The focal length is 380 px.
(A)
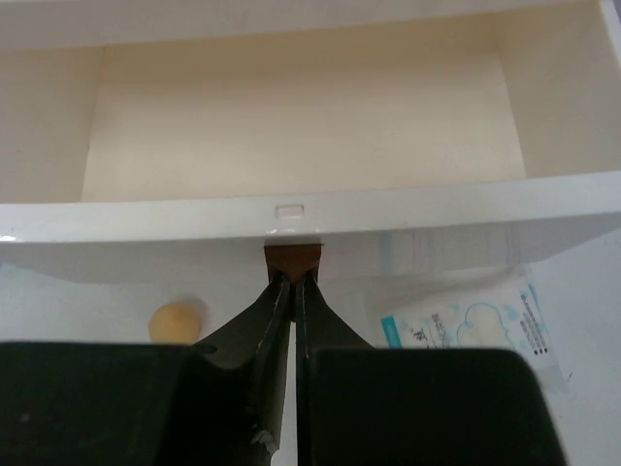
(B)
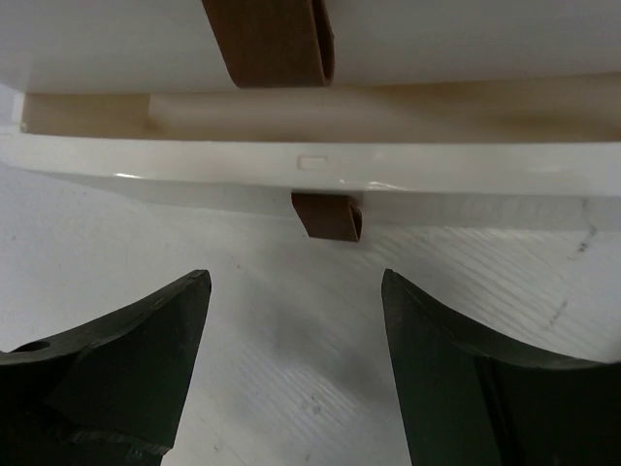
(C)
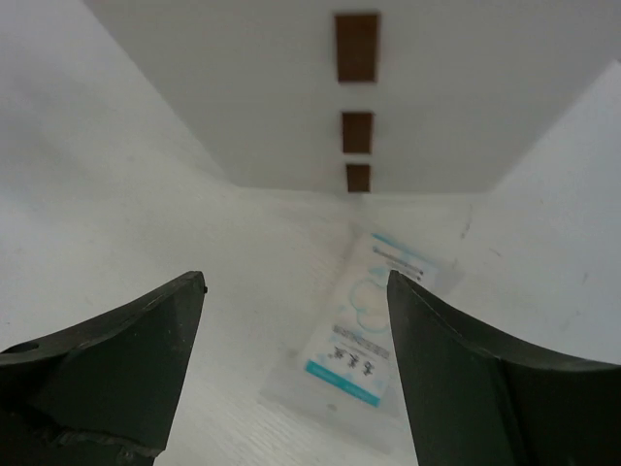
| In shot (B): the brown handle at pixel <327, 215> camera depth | 13.6 centimeters |
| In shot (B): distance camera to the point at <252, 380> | 18.7 centimeters |
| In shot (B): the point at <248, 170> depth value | 11.7 centimeters |
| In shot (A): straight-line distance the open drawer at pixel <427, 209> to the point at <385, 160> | 8.0 centimeters |
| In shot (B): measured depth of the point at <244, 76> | 7.8 centimeters |
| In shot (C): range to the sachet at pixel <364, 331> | 33.3 centimeters |
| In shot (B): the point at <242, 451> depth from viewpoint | 18.6 centimeters |
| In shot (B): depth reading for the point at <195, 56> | 10.2 centimeters |
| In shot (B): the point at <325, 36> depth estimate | 7.3 centimeters |
